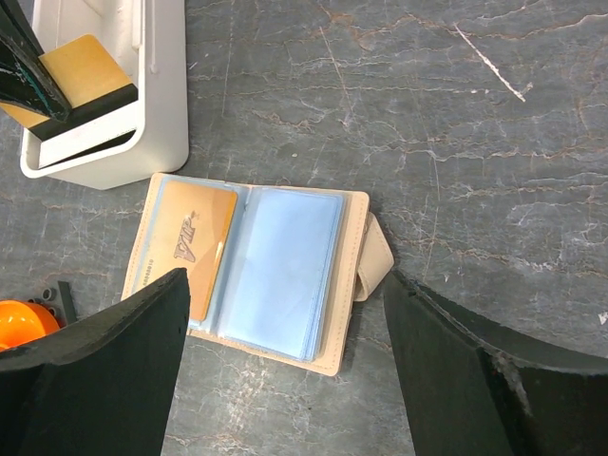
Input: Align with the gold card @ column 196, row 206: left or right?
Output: left
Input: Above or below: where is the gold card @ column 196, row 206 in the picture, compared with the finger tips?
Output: above
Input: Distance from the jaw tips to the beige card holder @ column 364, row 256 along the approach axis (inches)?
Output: 2.0 in
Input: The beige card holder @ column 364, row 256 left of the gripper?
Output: no
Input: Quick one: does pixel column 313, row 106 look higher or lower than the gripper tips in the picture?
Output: higher
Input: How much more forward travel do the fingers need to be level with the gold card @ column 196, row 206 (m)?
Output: 0.103 m
